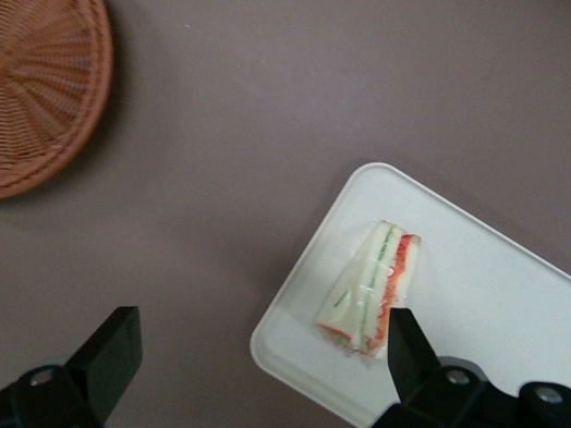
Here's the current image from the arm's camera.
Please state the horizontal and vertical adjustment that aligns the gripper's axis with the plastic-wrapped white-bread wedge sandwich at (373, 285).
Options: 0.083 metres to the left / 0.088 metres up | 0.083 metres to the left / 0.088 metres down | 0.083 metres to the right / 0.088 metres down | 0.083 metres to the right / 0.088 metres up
0.083 metres to the right / 0.088 metres down
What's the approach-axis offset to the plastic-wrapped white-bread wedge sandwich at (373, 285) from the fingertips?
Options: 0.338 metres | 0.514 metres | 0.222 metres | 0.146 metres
0.222 metres
